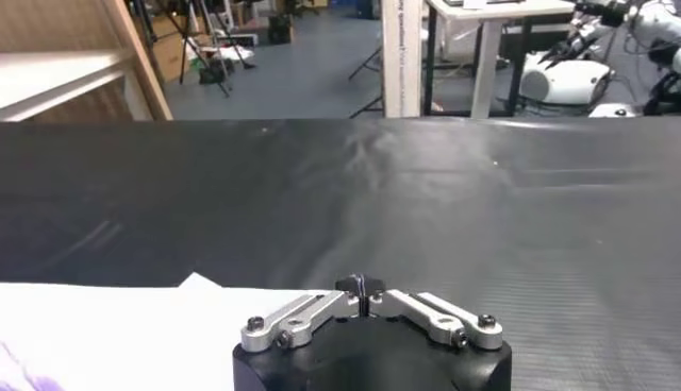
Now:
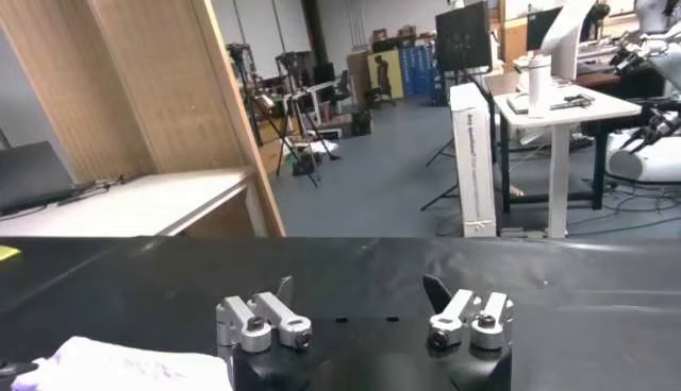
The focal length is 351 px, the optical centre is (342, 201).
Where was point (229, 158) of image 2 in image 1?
[99, 39]
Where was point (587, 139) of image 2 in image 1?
[504, 62]
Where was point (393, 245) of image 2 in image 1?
[304, 127]
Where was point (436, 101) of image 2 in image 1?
[362, 13]
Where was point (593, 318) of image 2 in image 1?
[550, 199]
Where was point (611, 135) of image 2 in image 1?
[527, 56]
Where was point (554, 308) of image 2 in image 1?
[505, 190]
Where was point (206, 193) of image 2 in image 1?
[61, 77]
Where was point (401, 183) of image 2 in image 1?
[322, 96]
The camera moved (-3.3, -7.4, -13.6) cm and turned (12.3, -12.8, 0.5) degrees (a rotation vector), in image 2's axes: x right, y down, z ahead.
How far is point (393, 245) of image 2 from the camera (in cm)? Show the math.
In image 1: (304, 127)
Lens distortion: small
With the camera's turn undone = (304, 127) rotated by (-12.3, 12.8, -0.5) degrees = (383, 204)
Shift in y = 204 − 245 = -41 px
Pixels from centre = 204 − 201 = 3 px
Depth = (focal length × move down − pixels from centre × move ahead) / shift = (351 × (-7.4) − 3 × (-13.6)) / (-41) = (-2597.4 − (-40.8)) / (-41) = -2556.6 / (-41) = 62.4 cm
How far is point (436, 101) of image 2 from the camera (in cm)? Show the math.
In image 1: (362, 13)
Lens distortion: small
With the camera's turn undone = (362, 13) rotated by (-12.3, 12.8, -0.5) degrees = (437, 96)
Shift in y = 96 − 101 = -5 px, too small to triangulate
Estimated depth ≈ 654.0 cm
